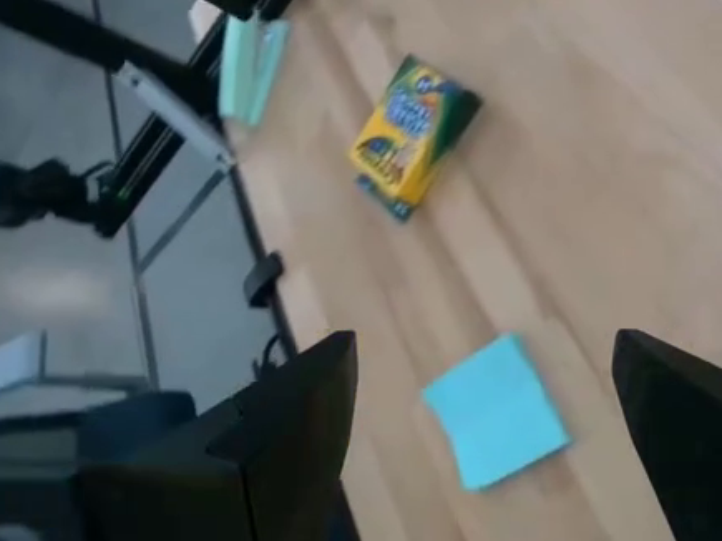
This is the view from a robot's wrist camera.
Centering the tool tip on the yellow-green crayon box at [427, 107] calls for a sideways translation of 15 mm left.
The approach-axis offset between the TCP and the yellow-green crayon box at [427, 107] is 326 mm.
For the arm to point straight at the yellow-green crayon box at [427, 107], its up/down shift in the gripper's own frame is 20 mm up.
